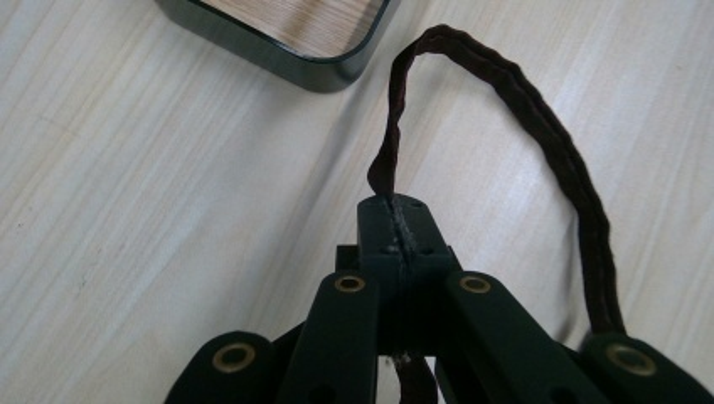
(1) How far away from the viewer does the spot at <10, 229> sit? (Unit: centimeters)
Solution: about 14.3cm
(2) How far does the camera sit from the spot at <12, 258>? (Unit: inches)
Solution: about 5.6in
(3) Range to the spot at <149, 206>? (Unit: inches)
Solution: about 5.8in
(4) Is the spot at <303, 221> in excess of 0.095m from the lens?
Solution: yes
